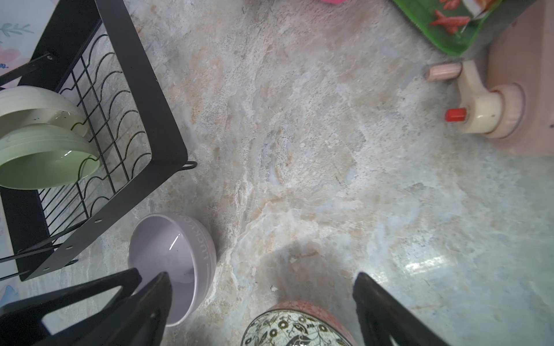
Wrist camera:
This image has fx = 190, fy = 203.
How far do the fingertips need to slide left or right to match up with the pale green bowl seen at (45, 161)? Write numbers in words.
=> Left: thirty-six centimetres
Along the approach axis only, how far from the fingertips to the pale green bowl seen at (45, 161)? Write numbers in words.
=> Twenty-three centimetres
